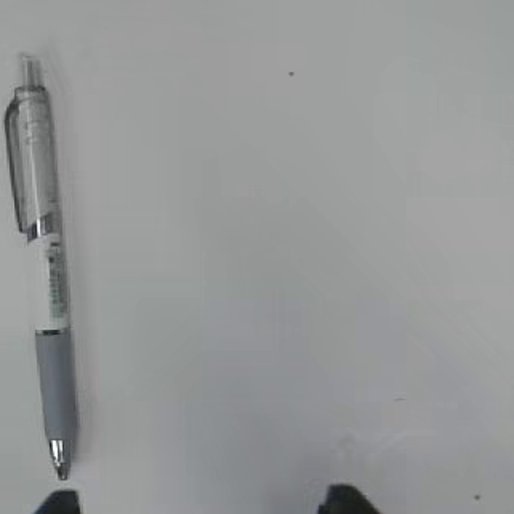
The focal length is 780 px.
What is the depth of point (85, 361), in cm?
28.8
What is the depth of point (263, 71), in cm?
26.8
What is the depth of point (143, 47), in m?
0.271
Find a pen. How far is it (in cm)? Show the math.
Position in the image: (29, 119)
Opposite edges: (21, 56), (64, 479)
Size in the image = sqrt((64 - 21)^2 + (479 - 56)^2) = 425 px
Actual size ≈ 15.0 cm
Depth = focal length * actual size / size in the image = 780 * 15.0 / 425 = 27.5 cm
